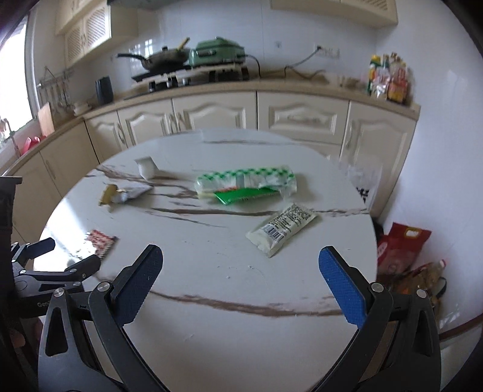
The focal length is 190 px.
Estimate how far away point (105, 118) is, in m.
0.913
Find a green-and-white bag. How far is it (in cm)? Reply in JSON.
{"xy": [246, 182], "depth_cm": 25.5}
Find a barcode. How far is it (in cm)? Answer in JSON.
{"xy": [273, 231], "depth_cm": 20.3}
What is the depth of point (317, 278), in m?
0.157
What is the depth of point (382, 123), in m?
0.652
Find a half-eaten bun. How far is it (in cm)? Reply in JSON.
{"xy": [108, 194], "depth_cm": 25.2}
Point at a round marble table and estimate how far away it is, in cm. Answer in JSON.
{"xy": [229, 295], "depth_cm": 15.1}
